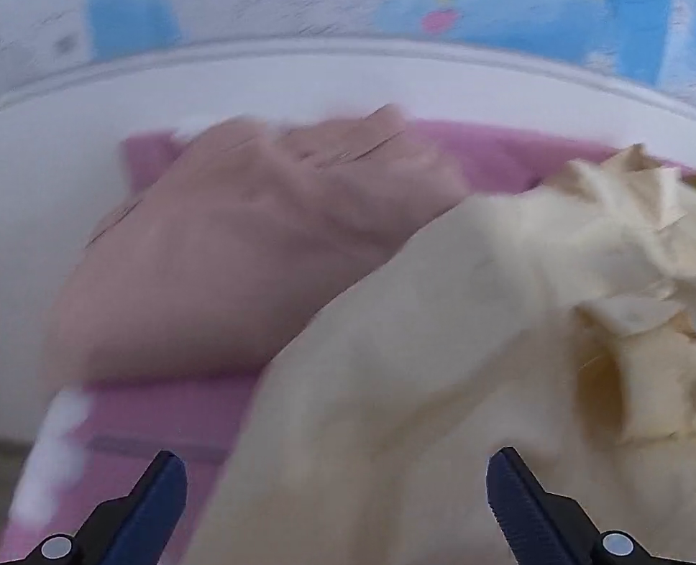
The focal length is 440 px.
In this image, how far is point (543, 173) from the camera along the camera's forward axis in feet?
1.635

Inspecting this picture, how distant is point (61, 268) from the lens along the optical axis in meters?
0.563

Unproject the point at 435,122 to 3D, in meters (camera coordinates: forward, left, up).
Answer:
(0.475, -0.098, 0.182)

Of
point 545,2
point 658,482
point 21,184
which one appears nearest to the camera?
point 658,482

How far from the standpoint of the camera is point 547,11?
0.388m

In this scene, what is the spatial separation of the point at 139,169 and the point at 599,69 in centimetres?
55.9

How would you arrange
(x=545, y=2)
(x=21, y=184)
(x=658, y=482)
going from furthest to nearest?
(x=21, y=184)
(x=545, y=2)
(x=658, y=482)

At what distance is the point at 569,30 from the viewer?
39.9 cm

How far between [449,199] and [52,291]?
0.591 meters

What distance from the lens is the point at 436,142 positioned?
0.471m

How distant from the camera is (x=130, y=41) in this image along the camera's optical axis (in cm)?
39.0

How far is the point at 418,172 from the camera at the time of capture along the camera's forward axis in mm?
391

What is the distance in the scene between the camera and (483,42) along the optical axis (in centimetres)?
41.6

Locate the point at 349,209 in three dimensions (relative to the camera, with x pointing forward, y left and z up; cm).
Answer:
(33.8, -0.1, 5.6)

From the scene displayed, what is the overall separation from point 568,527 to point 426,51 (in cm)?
46.2

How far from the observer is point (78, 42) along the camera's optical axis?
0.377m

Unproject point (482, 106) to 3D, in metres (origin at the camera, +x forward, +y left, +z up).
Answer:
(0.464, -0.151, 0.203)

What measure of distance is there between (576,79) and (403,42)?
0.208 metres

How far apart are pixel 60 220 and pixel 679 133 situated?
0.852m

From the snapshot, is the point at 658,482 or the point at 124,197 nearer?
the point at 658,482

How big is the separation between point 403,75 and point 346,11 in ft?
0.305

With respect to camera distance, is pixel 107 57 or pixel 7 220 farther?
pixel 7 220
